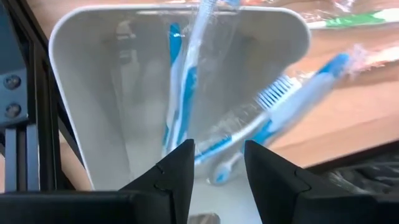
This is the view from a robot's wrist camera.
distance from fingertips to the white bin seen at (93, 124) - 9.1 centimetres.
